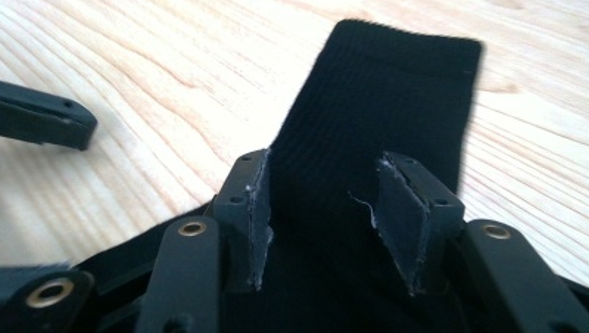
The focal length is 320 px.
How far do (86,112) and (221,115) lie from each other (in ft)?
0.178

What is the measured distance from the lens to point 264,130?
0.465 ft

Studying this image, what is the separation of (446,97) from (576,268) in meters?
0.081

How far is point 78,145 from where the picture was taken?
0.450 feet

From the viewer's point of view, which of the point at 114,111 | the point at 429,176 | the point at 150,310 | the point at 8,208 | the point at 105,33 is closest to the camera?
the point at 150,310

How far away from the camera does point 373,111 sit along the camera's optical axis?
132mm

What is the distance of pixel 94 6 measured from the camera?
0.628 ft

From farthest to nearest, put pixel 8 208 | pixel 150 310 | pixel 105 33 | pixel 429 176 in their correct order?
pixel 105 33 > pixel 8 208 > pixel 429 176 > pixel 150 310

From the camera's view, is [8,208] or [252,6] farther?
[252,6]

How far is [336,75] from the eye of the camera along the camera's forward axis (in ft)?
0.500

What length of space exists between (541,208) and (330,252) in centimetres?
8.6

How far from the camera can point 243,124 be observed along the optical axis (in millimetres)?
144

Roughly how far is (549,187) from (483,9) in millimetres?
107

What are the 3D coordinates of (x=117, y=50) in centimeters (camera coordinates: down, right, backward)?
(-6.2, -9.5, -17.2)

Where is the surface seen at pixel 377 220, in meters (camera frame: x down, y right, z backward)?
(0.017, 0.026, -0.098)

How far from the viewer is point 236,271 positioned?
74 millimetres

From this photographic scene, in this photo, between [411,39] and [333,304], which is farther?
[411,39]

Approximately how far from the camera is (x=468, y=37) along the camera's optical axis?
0.163 metres

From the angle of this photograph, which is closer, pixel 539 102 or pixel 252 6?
pixel 539 102

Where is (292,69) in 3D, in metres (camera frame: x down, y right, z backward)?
(-0.048, -0.001, -0.158)

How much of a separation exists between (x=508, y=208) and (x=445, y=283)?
0.066m

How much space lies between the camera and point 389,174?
0.092 m

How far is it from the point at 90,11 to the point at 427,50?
0.634ft
